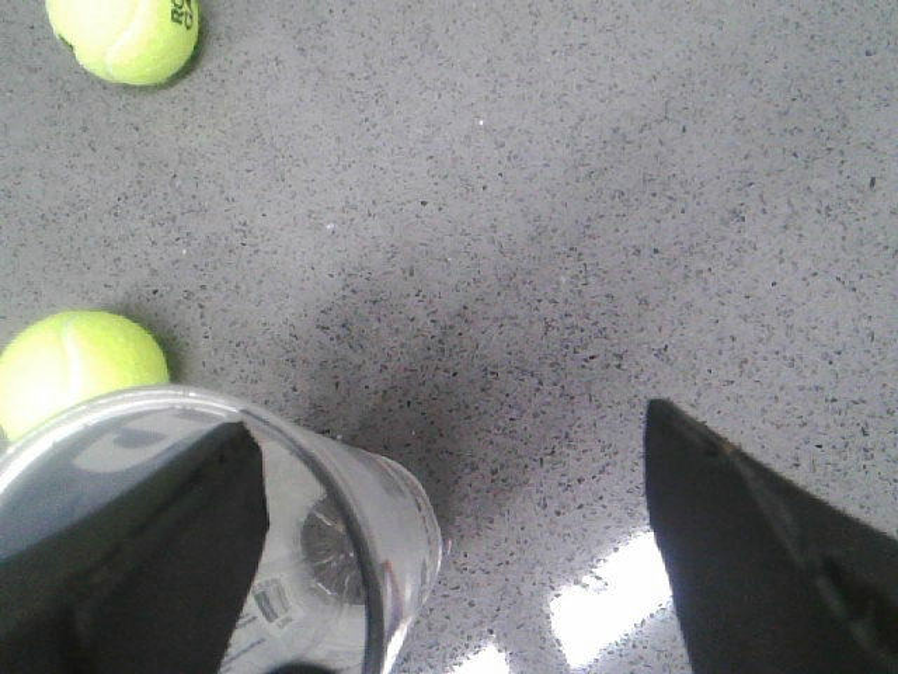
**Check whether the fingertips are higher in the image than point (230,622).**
yes

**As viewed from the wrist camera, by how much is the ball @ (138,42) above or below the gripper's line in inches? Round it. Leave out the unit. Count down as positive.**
-3

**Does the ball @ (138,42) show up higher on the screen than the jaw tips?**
yes

